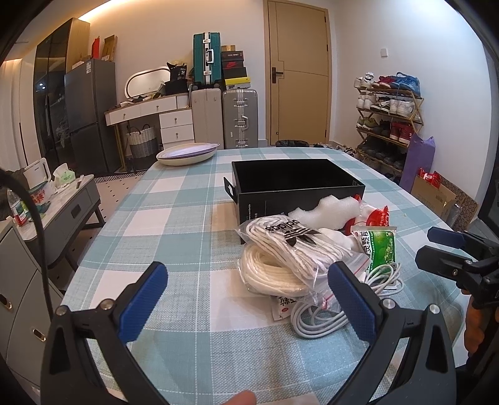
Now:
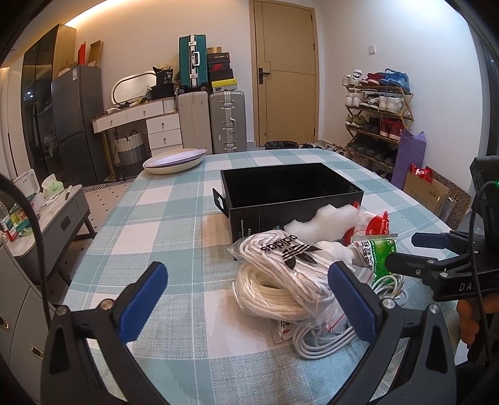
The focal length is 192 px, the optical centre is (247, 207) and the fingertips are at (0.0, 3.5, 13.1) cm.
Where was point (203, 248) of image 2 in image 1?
[212, 232]
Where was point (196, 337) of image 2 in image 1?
[199, 311]
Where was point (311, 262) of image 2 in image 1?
[310, 243]
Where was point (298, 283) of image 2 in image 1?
[298, 259]
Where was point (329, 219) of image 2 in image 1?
[331, 208]
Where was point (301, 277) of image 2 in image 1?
[300, 253]
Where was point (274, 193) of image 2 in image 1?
[281, 183]
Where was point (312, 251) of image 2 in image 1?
[312, 234]
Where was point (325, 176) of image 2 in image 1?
[330, 171]
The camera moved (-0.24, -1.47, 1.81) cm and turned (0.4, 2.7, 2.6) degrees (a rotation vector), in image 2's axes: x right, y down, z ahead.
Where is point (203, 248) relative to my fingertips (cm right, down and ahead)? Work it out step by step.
In image 1: (212, 232)
Lens distortion: small
Without the rotation = (212, 232) rotated by (-0.4, -2.7, -2.6) degrees = (204, 235)
Disparity in y = 235 - 248 = -13 px
Pixels from centre = 235 - 207 = 28 px
Depth = (focal length * move down - pixels from centre * move ahead) / disparity = (192 * (-1.47) - 28 * 1.81) / (-13) = (-282.24 - 50.68) / (-13) = -332.92 / (-13) = 25.6 cm
Right of the camera ~ -6.1 cm
Down from the camera ~ 5.6 cm
Offset = (right, down, depth) - fingertips = (-6.1, 5.6, 25.6) - (0.0, 3.5, 13.1) = (-6.1, 2.1, 12.5) cm
Between the fingers? no
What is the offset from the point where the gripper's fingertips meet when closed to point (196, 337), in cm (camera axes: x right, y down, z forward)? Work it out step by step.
In image 1: (199, 311)
Lens distortion: too large to triangulate
Depth by eye ~ 14.3 cm
Right of the camera ~ -4.8 cm
Down from the camera ~ 12.0 cm
Offset = (right, down, depth) - fingertips = (-4.8, 12.0, 14.3) - (0.0, 3.5, 13.1) = (-4.8, 8.5, 1.2) cm
Between the fingers? no
